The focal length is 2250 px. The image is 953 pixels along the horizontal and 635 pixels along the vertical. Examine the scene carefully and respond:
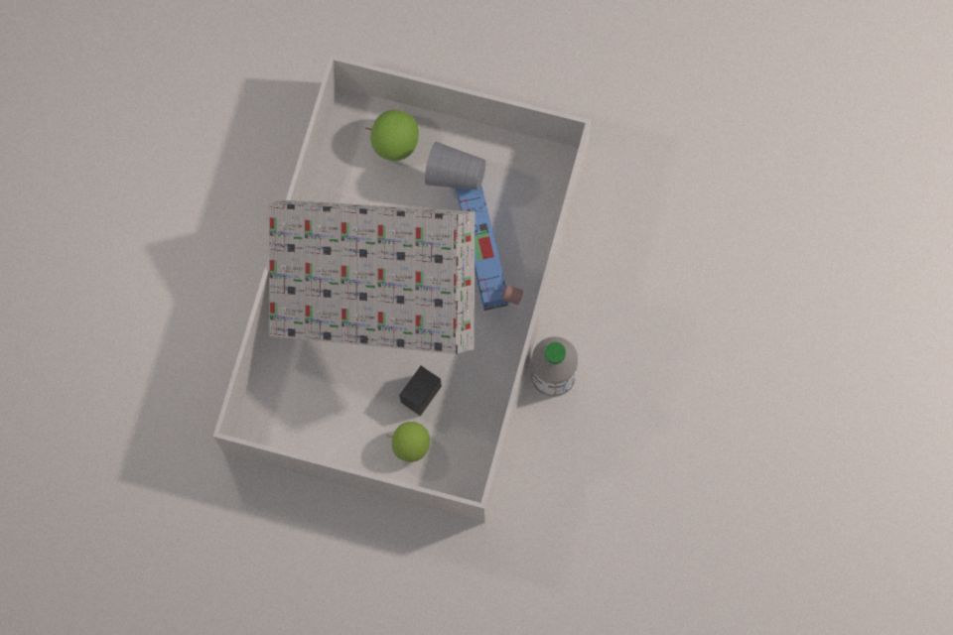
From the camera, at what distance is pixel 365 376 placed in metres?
3.337

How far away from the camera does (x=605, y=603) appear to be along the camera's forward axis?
3248mm

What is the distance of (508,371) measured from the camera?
333.6 centimetres

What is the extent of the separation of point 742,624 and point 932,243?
2.124 ft

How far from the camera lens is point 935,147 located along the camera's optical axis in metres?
3.418

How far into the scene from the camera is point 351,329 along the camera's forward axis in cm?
319.9

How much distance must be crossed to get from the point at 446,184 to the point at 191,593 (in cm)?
70.7

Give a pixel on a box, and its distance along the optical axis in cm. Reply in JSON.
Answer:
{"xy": [372, 275], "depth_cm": 317.0}

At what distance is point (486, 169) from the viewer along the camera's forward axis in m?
3.417

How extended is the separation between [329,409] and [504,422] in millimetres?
289

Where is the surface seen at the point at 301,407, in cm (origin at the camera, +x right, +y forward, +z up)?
(-25.9, 332.7, -13.3)

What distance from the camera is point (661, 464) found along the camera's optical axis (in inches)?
129.88

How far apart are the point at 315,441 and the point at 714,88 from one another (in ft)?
2.677

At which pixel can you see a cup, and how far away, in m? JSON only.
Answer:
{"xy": [454, 168], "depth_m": 3.310}

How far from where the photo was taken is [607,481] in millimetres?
3294

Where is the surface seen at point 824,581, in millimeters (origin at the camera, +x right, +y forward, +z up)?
(504, 3251, -383)
